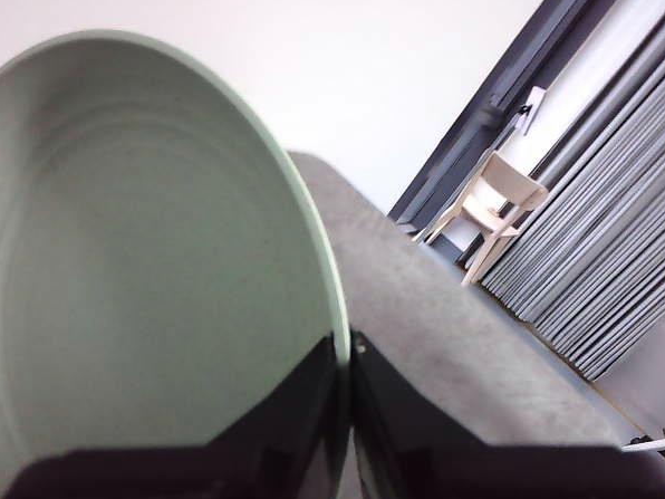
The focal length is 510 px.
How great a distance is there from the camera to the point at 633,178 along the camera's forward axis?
271.6cm

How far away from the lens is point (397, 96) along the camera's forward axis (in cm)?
117.0

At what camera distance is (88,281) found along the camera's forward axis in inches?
7.33

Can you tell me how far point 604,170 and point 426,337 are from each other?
2.524 m

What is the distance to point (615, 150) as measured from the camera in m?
2.713

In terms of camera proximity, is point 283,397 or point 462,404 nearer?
point 283,397

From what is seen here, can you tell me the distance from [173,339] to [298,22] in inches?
28.21

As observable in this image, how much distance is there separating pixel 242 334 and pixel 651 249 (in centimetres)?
317.7

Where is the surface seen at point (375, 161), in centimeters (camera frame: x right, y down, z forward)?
(11.1, -22.8, 130.2)

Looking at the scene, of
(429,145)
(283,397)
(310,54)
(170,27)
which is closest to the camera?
(283,397)

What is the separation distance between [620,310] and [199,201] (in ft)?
10.818

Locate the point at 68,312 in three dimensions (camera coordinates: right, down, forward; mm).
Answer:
(-97, 23, 189)

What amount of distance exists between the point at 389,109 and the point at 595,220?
7.103 feet

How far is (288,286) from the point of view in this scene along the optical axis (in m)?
0.153

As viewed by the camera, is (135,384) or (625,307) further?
(625,307)

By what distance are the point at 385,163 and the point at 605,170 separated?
1965 mm

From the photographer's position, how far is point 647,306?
2.875m

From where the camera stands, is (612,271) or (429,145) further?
(612,271)

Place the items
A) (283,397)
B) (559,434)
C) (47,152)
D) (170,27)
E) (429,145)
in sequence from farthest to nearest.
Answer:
(429,145) > (559,434) > (170,27) > (47,152) > (283,397)

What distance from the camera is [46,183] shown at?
0.605 ft

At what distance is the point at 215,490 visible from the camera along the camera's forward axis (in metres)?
0.053

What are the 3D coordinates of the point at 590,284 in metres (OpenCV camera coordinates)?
(1.528, 0.205, 2.977)

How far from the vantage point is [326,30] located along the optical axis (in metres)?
0.843
